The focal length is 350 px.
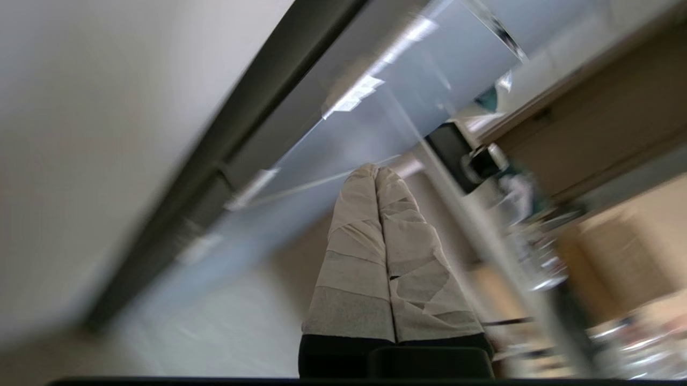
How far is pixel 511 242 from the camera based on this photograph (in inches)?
40.99

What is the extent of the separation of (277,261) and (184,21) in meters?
1.34

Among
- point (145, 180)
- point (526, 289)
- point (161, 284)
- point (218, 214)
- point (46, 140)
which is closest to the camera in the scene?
point (46, 140)

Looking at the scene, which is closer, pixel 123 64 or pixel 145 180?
pixel 123 64

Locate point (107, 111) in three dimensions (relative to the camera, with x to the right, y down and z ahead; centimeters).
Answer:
(-20.0, -7.1, 29.4)

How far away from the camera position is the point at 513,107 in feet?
9.60

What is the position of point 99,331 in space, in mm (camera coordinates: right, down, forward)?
(-685, 380, 967)

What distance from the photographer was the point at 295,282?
154.1cm

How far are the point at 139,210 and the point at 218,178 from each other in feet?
0.42

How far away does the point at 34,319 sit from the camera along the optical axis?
2.068 feet

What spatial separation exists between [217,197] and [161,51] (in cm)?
26.1

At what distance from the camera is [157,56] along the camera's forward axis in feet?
0.90

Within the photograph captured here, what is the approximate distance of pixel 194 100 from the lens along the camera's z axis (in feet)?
1.15

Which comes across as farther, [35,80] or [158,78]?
[158,78]

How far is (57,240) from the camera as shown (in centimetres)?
43.1

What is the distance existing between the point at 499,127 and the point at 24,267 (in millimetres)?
3437

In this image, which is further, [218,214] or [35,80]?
[218,214]

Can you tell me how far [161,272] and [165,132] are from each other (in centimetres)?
37.3

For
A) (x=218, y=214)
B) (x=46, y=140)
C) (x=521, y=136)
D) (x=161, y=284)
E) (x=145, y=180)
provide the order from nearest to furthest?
(x=46, y=140) < (x=145, y=180) < (x=218, y=214) < (x=161, y=284) < (x=521, y=136)

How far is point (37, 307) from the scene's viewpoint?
0.59m

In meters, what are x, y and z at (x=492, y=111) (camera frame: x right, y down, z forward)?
(0.890, -0.504, 2.089)

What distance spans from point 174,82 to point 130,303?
0.65 m

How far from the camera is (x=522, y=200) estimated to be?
1.18 meters
